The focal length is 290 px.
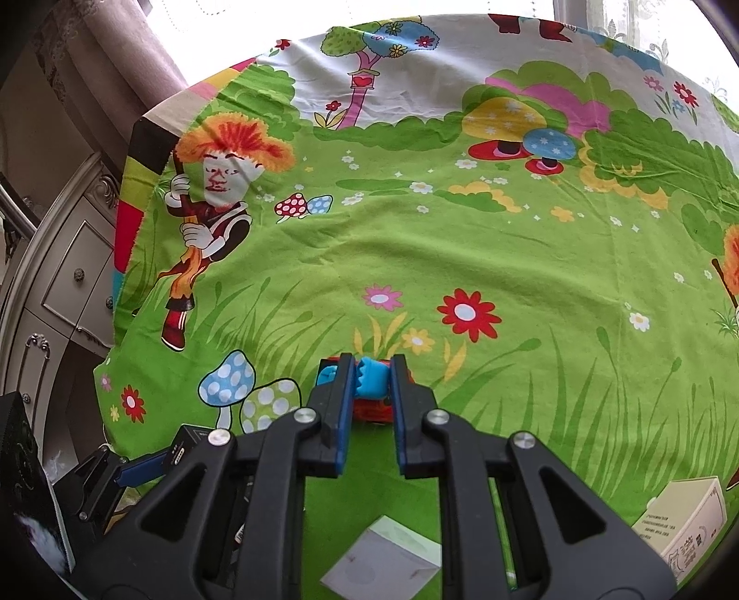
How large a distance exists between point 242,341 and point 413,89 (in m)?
0.313

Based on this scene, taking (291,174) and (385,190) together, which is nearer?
(385,190)

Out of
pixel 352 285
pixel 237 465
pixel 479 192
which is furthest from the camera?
pixel 479 192

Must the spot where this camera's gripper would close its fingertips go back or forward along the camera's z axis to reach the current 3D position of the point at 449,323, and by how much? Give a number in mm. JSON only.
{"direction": "forward", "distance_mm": 40}

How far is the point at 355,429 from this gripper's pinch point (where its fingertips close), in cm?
5.0

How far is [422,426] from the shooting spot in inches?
3.01

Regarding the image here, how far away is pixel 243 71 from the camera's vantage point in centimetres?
25.6

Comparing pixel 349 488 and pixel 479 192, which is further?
pixel 479 192

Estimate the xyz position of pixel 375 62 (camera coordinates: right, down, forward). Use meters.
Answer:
(0.001, -0.285, 0.277)

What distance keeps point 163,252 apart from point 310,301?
0.622 feet

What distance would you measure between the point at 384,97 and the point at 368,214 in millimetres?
168

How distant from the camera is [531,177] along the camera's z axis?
0.215m

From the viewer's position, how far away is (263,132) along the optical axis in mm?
270

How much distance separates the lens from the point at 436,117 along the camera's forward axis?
262mm

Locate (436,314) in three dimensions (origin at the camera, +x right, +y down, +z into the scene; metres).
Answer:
(0.039, 0.017, 0.174)

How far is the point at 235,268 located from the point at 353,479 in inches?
7.58

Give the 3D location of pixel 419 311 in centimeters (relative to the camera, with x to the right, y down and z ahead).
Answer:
(2.8, 1.6, 17.9)

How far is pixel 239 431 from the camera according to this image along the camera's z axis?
159mm

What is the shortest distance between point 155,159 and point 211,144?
0.212 ft

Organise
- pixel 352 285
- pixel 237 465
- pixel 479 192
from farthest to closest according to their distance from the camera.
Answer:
1. pixel 479 192
2. pixel 352 285
3. pixel 237 465

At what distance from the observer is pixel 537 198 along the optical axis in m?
0.203

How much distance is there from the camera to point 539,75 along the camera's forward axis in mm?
211

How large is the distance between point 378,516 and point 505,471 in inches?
3.92

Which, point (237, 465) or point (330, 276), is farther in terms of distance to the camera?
point (330, 276)

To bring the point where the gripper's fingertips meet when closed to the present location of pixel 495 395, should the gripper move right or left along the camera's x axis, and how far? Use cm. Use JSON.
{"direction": "right", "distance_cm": 6.6}

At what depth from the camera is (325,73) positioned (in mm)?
288

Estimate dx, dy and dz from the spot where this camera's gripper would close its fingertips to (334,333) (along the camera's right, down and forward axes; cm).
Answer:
(-2.7, -0.6, 5.5)
